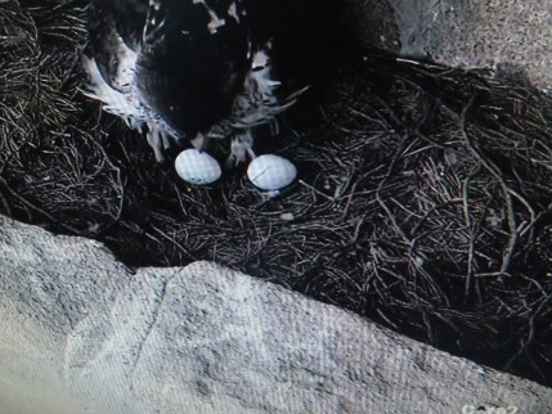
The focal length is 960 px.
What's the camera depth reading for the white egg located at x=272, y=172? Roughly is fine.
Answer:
From the look of it, the white egg located at x=272, y=172 is 1.4 m from the camera.
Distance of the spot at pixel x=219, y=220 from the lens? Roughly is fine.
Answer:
The depth of the spot at pixel x=219, y=220 is 1.4 m.
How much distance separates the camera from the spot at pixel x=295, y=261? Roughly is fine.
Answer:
The z-distance from the camera to the spot at pixel x=295, y=261 is 1.3 m.
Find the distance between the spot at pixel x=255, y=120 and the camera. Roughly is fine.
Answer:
The spot at pixel x=255, y=120 appears at a camera distance of 1.5 m.
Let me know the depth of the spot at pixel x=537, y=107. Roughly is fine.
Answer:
In this image, the depth of the spot at pixel x=537, y=107 is roughly 1.4 m.
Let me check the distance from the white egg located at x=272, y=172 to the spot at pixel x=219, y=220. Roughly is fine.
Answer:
The direct distance between the white egg located at x=272, y=172 and the spot at pixel x=219, y=220 works out to 0.1 m.
